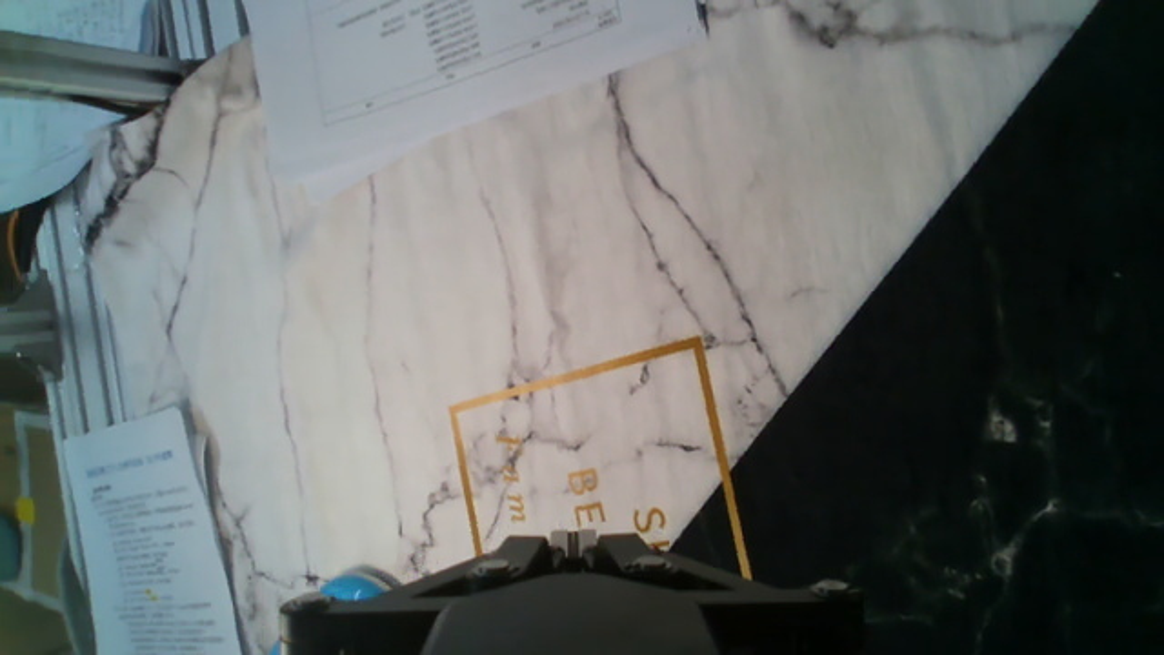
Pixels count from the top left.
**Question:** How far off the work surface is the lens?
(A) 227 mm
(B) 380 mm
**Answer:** (B) 380 mm

